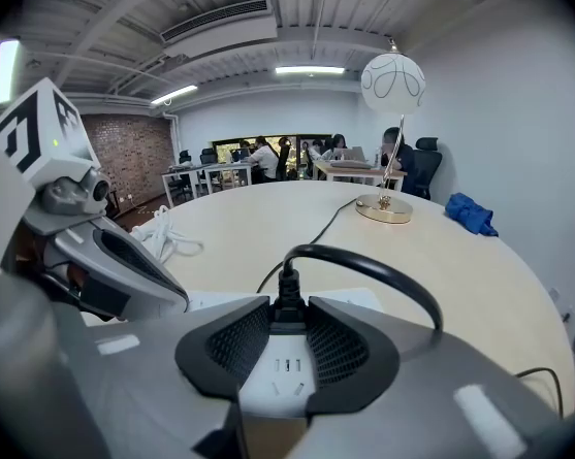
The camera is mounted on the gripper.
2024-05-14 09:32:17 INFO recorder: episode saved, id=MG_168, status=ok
Query: i need the depth for the spot at pixel (301, 203)
Give it in cm.
Result: 43
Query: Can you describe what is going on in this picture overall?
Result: A gripper holds a plug with a cable over a white power strip on a light-coloured table. A lamp, some white cable and a blue item are also on the table. Behind it is an office where several people sit at desks.
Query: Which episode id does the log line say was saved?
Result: The log line says the saved episode id was MG_168.
Query: Distance of the spot at pixel (168, 134) from the lens, in cm?
Result: 325
Query: Okay, the spot at pixel (228, 155) versus the spot at pixel (277, 132): which one's closer to the camera?
Result: spot at pixel (228, 155)
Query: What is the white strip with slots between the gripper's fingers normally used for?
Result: It is used to supply electricity to devices that are plugged into it.
Query: which one is more distant the black plug at (286, 294) or the spot at pixel (324, 88)
Result: spot at pixel (324, 88)
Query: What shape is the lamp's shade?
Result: Round, like a ball
